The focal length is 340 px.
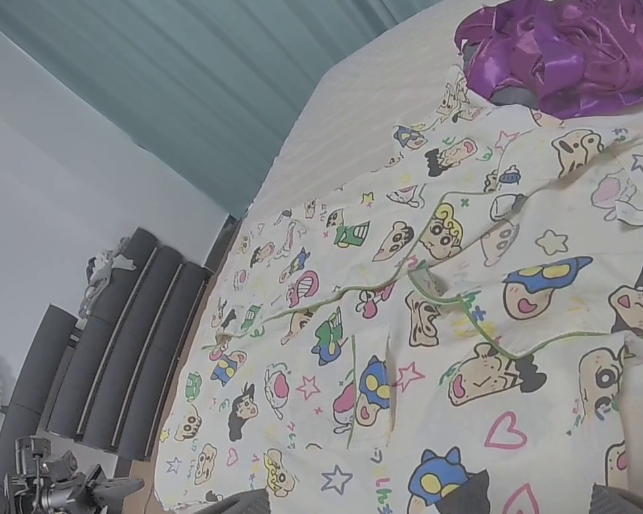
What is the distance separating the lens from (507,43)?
323mm

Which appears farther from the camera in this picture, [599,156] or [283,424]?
[283,424]

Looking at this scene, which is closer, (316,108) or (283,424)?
(283,424)

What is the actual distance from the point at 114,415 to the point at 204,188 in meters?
1.504

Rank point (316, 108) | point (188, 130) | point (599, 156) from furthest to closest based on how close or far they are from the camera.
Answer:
point (188, 130)
point (316, 108)
point (599, 156)

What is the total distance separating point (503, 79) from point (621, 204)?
0.219 m

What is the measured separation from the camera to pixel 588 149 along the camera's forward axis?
202 mm

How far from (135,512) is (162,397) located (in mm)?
654

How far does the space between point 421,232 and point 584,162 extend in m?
0.153

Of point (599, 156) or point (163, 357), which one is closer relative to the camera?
point (599, 156)

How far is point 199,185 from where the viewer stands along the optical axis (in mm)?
2419

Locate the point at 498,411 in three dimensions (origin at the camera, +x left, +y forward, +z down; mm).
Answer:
(-92, 151, 82)

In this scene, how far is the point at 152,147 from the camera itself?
2.192m

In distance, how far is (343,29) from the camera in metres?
1.509

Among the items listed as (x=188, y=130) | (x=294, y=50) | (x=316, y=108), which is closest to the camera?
(x=316, y=108)

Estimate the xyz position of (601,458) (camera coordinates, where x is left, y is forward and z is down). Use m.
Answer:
(-0.118, 0.096, 0.085)

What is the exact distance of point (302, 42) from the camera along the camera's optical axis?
1603 mm

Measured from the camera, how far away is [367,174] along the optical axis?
16.35 inches

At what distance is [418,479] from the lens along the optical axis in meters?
0.166

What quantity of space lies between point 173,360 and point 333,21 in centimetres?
190.2

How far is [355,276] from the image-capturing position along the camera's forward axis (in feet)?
1.064

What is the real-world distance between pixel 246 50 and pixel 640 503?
6.699ft

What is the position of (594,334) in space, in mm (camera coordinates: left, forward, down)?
(-140, 136, 36)
